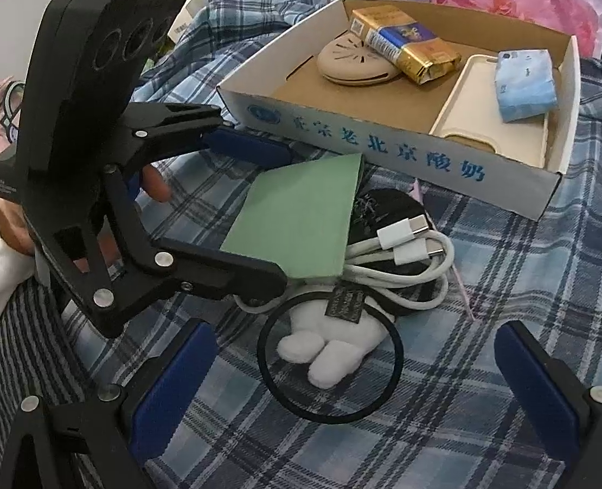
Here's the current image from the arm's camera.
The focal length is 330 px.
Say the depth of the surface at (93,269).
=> The range from the camera to the surface at (93,269) is 4.0 in.
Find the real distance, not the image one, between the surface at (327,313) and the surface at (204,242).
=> The vector from the surface at (327,313) to the surface at (204,242) has a length of 4.2 in.
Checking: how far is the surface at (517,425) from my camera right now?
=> Along the camera's viewing axis, the surface at (517,425) is 3.8 in out.
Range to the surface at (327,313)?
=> Seen from the camera, the surface at (327,313) lies at a depth of 5.0 in.
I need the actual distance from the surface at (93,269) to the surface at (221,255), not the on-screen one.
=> A string stretched from the surface at (93,269) to the surface at (221,255) would measure 2.0 in.
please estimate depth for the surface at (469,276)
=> Looking through the camera, the surface at (469,276) is about 5.4 in away.
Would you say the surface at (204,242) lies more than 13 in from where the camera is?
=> No.
